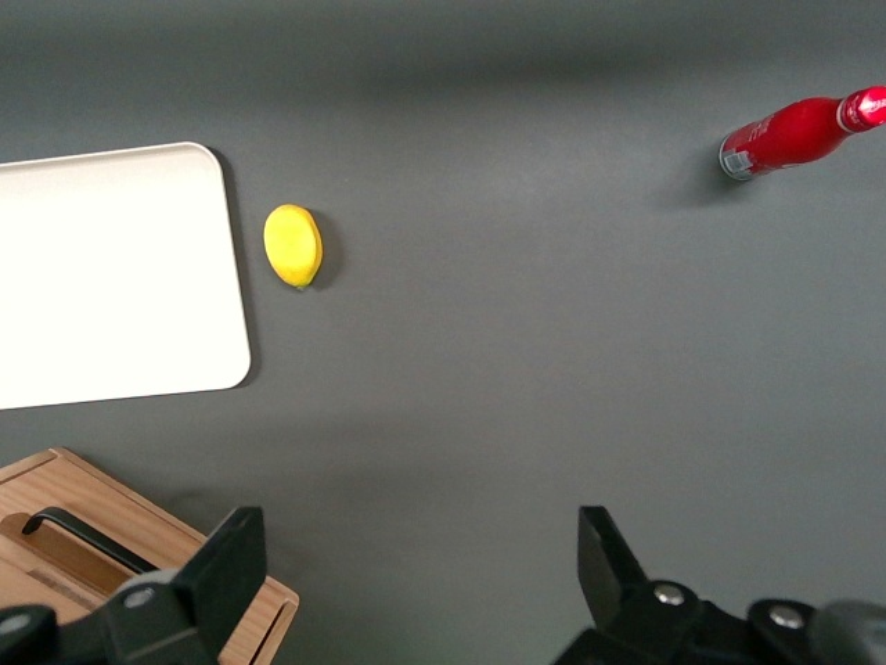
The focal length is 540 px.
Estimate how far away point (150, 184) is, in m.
0.574
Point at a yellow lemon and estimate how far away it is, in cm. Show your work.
Location: (294, 245)
Edges: (280, 207), (306, 285)
Size in pixels = sqrt((306 - 280)^2 + (285 - 207)^2) = 82 px
True size ≈ 8.3 cm
Distance from the camera = focal length * true size / size in pixels = 540 * 8.3 / 82 = 54.7 cm
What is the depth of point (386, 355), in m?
0.597
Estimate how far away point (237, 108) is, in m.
0.563
